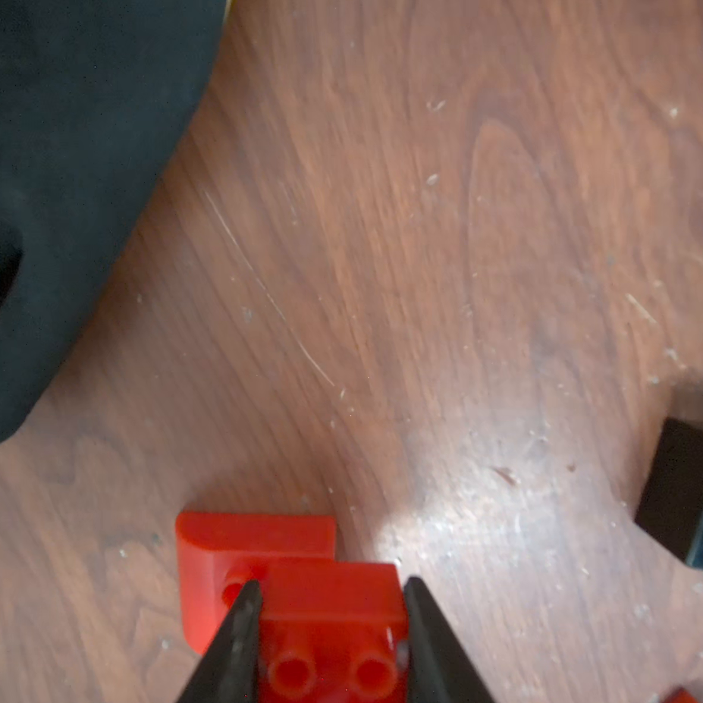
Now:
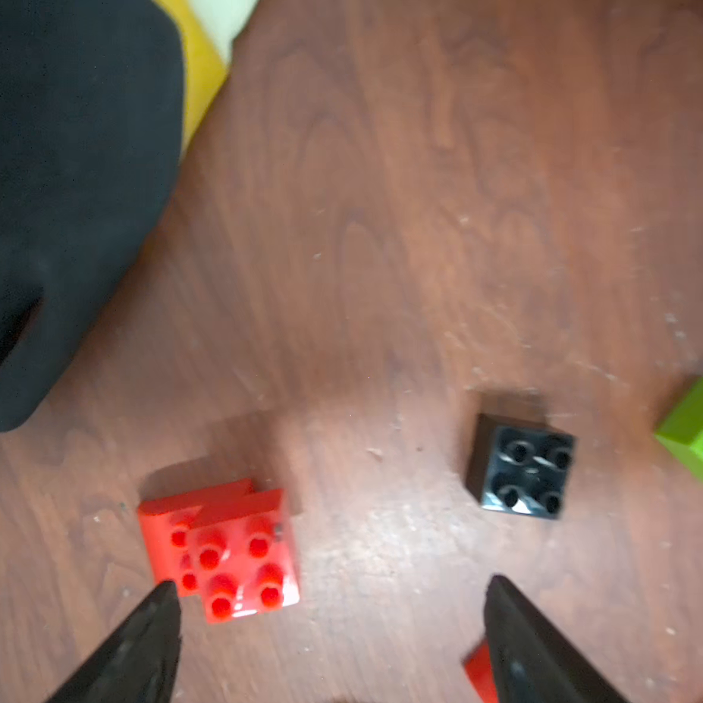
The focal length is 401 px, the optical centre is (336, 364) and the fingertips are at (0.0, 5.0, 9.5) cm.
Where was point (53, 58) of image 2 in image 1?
out of view
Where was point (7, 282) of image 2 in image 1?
out of view
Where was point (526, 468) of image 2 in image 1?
out of view
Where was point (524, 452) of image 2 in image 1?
out of view
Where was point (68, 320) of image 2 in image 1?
[60, 281]
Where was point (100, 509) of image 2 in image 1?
[126, 540]
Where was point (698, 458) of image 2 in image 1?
out of view
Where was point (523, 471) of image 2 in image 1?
out of view
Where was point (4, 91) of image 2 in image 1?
out of view
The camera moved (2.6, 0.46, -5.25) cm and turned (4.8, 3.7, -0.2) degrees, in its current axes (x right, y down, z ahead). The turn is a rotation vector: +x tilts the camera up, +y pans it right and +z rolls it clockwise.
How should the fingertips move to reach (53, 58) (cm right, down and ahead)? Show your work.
Match in image 1: out of view, so can't triangulate
Depth ~ 13.8 cm
Right of the camera ~ -9.7 cm
Down from the camera ~ -9.9 cm
From the fingertips = (right, down, depth) - fingertips = (-9.7, -9.9, 13.8) - (0.0, 5.0, 9.5) = (-9.7, -14.9, 4.3) cm
Would closing now pinch that exact spot? no
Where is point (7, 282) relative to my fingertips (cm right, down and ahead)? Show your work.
Match in image 1: out of view, so can't triangulate
Depth ~ 13.6 cm
Right of the camera ~ -11.2 cm
Down from the camera ~ -2.6 cm
From the fingertips = (right, down, depth) - fingertips = (-11.2, -2.6, 13.6) - (0.0, 5.0, 9.5) = (-11.2, -7.6, 4.1) cm
Would closing now pinch that exact spot? no
